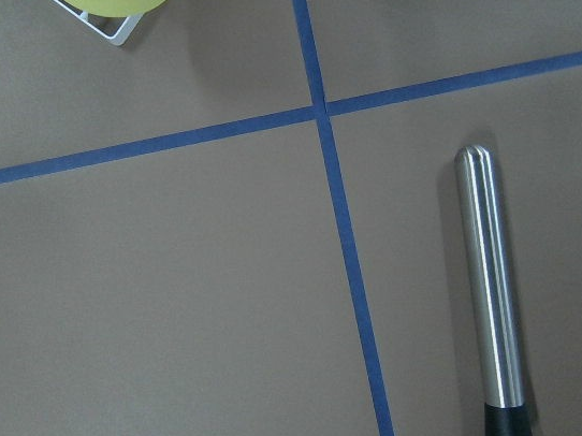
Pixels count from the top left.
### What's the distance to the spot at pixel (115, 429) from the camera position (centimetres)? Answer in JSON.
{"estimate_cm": 35.0}

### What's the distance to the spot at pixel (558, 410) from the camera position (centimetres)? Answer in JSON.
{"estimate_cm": 35.2}

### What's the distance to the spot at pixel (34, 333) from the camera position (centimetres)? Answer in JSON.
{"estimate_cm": 34.8}

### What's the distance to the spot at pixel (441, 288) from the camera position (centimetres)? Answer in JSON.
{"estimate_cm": 35.0}

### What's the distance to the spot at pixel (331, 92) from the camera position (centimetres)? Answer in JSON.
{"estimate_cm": 34.7}

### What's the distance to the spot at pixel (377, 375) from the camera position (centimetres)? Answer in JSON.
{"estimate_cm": 35.0}

